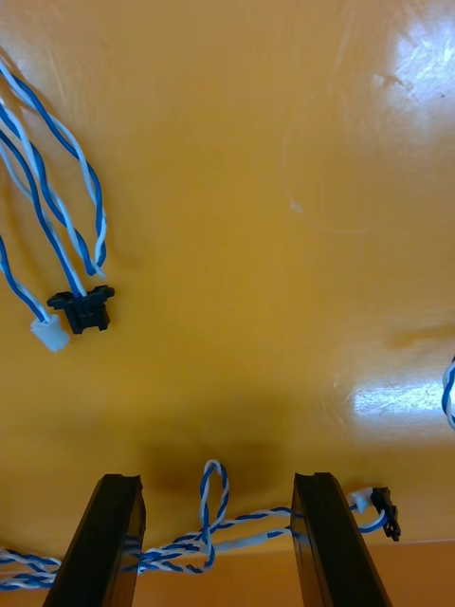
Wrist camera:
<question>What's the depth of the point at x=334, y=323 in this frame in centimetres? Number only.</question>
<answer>9.7</answer>
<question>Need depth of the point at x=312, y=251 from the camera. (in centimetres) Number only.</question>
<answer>8.9</answer>
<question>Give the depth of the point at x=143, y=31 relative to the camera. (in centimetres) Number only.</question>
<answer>7.1</answer>
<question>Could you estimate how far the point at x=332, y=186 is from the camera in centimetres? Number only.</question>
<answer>8.3</answer>
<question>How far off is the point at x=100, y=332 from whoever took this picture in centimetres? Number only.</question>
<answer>9.5</answer>
